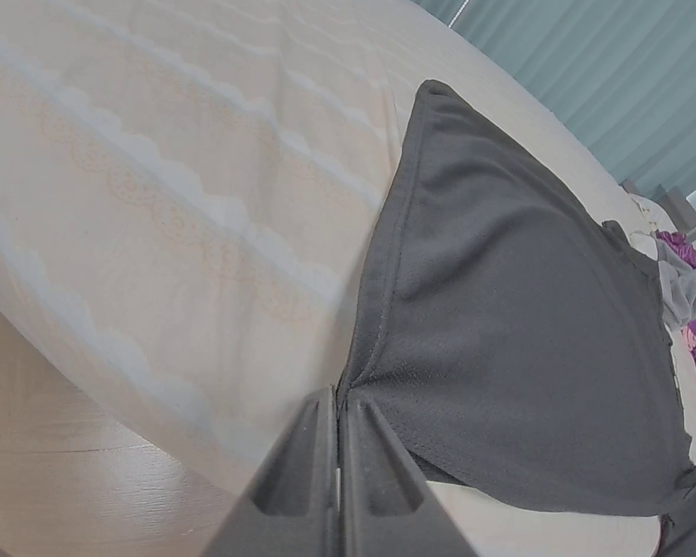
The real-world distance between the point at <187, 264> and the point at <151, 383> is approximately 5.0 cm.
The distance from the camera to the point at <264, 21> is 24.8 cm.
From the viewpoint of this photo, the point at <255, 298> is 12.7 cm away.
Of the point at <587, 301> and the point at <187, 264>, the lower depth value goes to the point at <187, 264>.
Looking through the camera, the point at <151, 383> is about 10.3 cm away.
